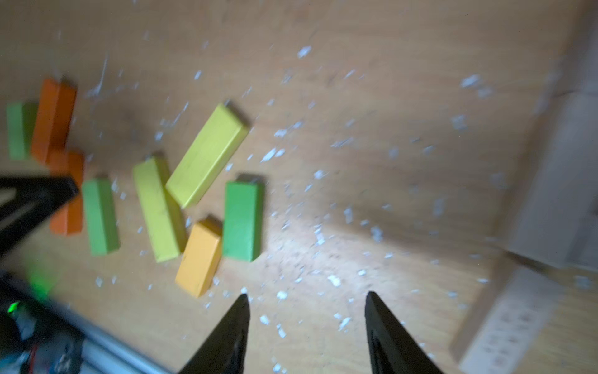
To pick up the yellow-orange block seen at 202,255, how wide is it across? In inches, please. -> 1.3 in
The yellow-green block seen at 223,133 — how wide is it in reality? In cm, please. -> 3.3 cm
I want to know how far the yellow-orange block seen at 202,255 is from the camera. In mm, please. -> 185 mm
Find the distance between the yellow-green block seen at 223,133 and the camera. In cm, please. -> 17.3 cm
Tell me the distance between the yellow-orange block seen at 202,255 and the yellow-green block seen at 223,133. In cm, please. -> 10.1 cm
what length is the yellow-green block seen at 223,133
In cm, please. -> 9.2 cm
